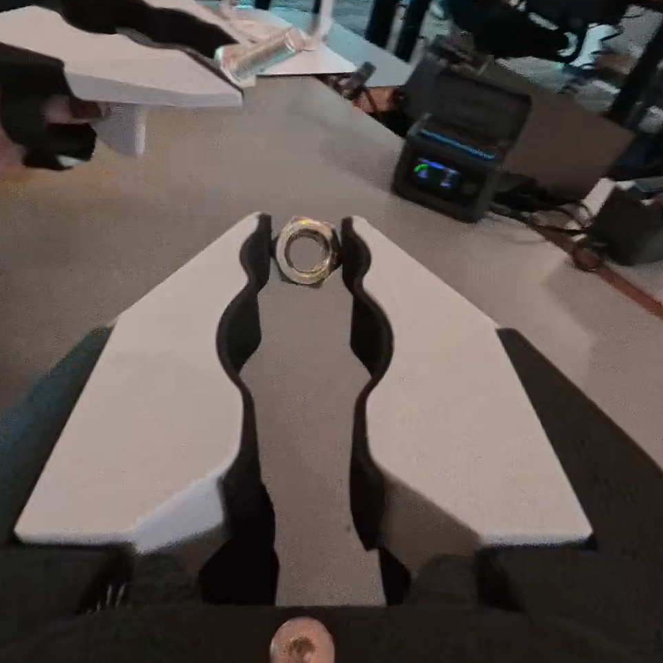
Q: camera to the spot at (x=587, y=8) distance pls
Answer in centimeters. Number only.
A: 149.9
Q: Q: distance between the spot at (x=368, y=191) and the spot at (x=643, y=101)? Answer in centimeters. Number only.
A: 135.0
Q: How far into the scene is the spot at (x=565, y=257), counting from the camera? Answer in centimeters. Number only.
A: 41.7
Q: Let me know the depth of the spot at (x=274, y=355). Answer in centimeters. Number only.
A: 27.5
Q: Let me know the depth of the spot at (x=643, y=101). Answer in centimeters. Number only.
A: 140.4
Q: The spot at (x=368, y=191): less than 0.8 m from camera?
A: Yes.
